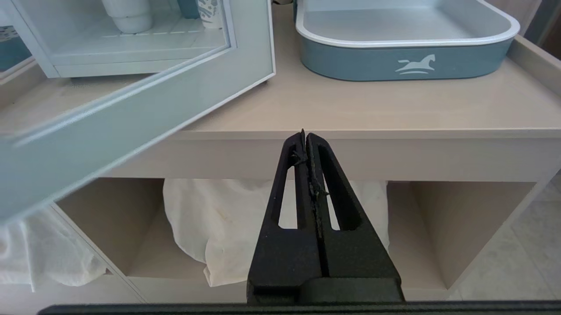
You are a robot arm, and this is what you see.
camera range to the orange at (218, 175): not in the image
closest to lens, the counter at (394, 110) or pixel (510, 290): the counter at (394, 110)
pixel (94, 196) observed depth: 63 cm
